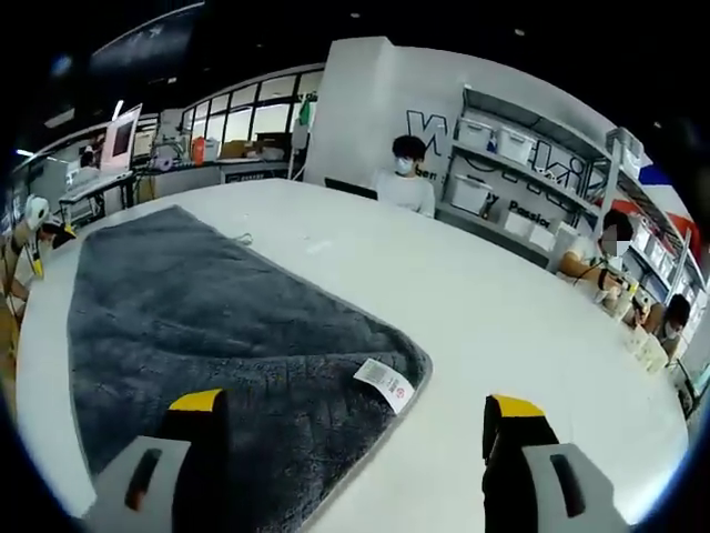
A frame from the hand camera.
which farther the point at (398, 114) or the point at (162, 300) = The point at (398, 114)
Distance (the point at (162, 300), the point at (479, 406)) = 358 mm
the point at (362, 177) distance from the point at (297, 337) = 2487 mm
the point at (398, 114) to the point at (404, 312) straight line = 2505 mm
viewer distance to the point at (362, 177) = 2370 mm
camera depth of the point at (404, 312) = 293 mm
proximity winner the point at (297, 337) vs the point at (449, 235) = The point at (297, 337)
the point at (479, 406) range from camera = 181 mm
